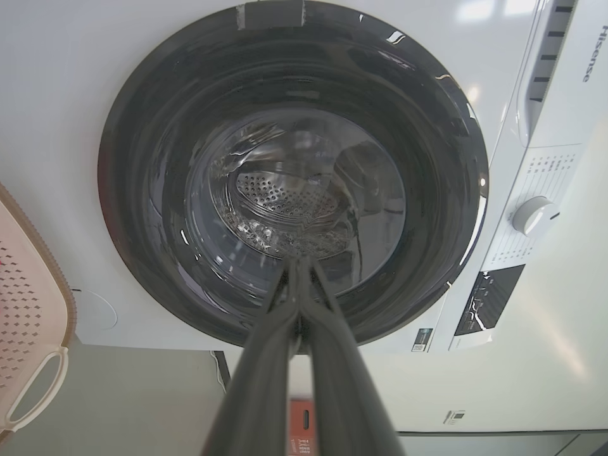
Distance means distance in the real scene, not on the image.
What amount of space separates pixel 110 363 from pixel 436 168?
2.553ft

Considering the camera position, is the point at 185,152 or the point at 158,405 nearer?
the point at 185,152

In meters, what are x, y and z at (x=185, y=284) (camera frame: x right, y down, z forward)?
(-0.169, 0.081, 0.437)

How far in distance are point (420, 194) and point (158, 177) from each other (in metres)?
0.316

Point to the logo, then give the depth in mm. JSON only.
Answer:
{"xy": [595, 53], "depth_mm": 289}

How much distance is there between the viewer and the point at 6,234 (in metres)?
0.360

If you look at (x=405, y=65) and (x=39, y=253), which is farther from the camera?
(x=39, y=253)

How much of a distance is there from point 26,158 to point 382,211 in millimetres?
474

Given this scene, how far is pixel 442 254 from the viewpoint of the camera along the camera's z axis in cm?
40.2

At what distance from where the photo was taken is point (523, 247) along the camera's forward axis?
1.504 ft

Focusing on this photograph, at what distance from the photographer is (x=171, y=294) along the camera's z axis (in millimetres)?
441

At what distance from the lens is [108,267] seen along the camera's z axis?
474mm

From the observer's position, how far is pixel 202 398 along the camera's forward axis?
1205mm

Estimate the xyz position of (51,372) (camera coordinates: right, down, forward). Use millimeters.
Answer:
(-339, 194, 402)

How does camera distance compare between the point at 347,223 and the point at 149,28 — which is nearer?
the point at 149,28

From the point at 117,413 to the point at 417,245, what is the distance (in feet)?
2.574

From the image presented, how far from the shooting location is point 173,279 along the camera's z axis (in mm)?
431

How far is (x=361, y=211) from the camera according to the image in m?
0.435
